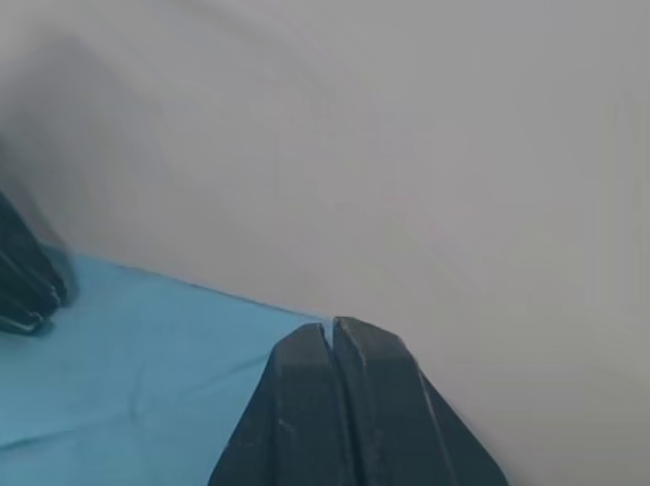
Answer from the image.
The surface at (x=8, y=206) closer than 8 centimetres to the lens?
no

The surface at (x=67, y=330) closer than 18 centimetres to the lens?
yes

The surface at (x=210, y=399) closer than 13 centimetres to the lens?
yes

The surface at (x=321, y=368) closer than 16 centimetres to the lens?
yes

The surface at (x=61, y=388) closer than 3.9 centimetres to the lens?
no

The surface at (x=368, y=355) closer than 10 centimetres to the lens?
yes

